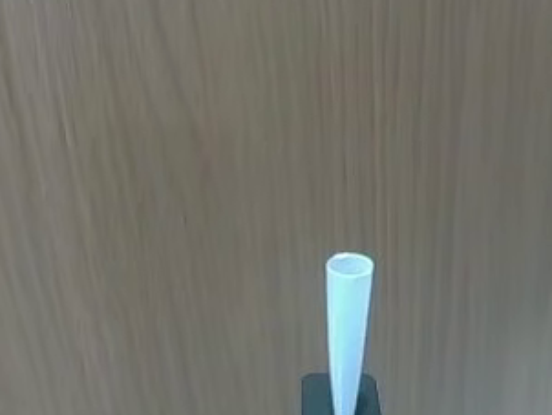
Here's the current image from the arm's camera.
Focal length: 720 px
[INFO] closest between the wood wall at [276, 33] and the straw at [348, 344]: The straw.
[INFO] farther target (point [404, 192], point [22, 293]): Point [404, 192].
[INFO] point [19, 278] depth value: 18.7 cm.
